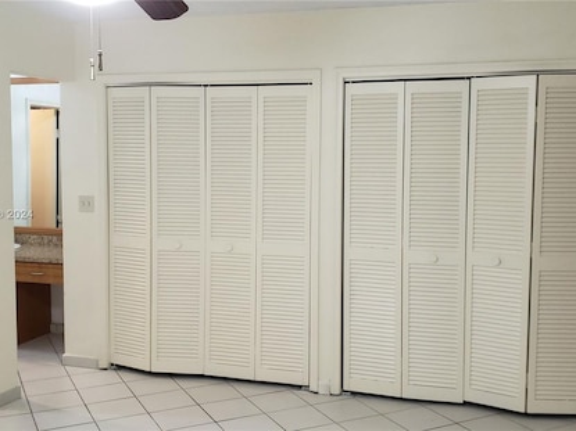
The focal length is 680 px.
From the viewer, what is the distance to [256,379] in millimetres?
4203

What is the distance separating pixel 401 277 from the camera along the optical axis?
3852 millimetres

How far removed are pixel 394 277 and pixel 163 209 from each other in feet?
4.91

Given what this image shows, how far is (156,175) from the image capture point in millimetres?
4214

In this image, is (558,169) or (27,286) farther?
(27,286)

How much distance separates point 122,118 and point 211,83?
2.07 ft

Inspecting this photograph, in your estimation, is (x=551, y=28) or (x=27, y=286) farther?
(x=27, y=286)

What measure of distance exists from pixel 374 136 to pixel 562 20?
1.15 meters

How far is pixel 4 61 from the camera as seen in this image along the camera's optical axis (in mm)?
3770

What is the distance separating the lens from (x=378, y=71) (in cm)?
377

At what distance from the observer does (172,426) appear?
3.56 meters

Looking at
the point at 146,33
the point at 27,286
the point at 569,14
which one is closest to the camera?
the point at 569,14

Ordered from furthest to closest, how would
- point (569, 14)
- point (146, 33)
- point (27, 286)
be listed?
point (27, 286), point (146, 33), point (569, 14)

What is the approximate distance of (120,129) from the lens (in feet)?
14.0

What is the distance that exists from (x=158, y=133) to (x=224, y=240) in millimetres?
775

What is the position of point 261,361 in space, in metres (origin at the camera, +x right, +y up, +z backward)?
(-0.16, -0.90, -4.17)

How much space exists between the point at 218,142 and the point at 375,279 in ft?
4.11

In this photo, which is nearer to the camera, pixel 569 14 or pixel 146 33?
pixel 569 14

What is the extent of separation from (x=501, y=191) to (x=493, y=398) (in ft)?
3.79

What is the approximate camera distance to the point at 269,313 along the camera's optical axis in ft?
13.5

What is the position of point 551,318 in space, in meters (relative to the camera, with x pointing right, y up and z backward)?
(1.42, -0.55, -3.60)

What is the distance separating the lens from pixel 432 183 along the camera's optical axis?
3.75 m

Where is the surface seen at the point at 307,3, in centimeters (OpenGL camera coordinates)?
(11, 116, -370)
